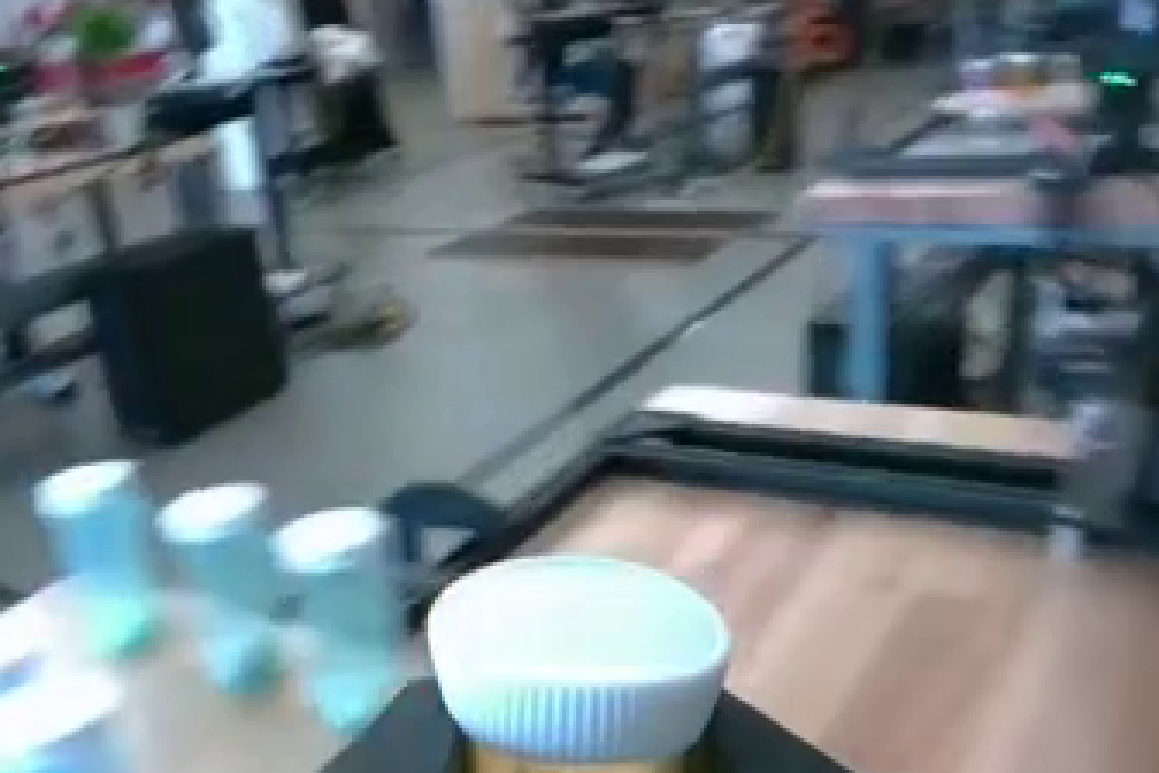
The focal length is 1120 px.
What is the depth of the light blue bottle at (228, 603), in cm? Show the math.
Physical size ≈ 6.6 cm
Edge pixels: (208, 487), (244, 691)
Size in pixels = √((244 - 208)² + (691 - 487)²) = 207 px
Distance = focal length × physical size / size in pixels = 1120 × 6.6 / 207 = 35.7 cm
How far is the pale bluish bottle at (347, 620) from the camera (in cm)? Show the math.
Physical size ≈ 2.7 cm
Edge pixels: (306, 627), (401, 612)
Size in pixels = √((401 - 306)² + (627 - 612)²) = 96 px
Distance = focal length × physical size / size in pixels = 1120 × 2.7 / 96 = 31.5 cm
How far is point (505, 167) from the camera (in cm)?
634.9
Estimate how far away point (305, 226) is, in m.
5.603
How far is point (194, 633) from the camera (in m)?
0.395
